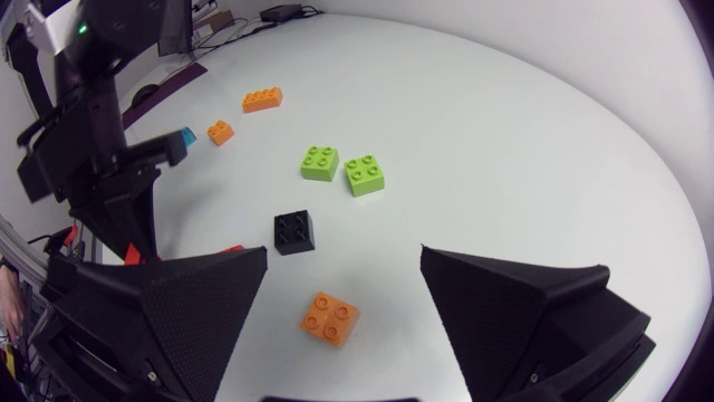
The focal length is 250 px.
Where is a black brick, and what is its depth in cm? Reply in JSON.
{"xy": [295, 232], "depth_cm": 20.7}
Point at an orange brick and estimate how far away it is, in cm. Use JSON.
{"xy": [330, 316], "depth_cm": 16.0}
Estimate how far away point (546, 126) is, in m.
0.276
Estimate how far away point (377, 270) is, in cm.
19.7
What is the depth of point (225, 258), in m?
0.074
